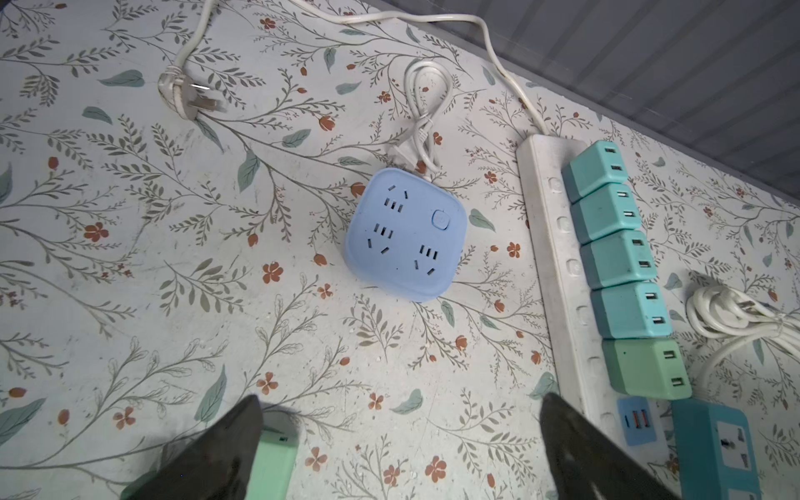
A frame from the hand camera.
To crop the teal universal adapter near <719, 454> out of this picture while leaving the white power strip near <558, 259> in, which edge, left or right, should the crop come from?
right
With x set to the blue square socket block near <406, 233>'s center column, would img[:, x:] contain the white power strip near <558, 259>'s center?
yes
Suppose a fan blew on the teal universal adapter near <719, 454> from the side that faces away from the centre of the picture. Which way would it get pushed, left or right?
left
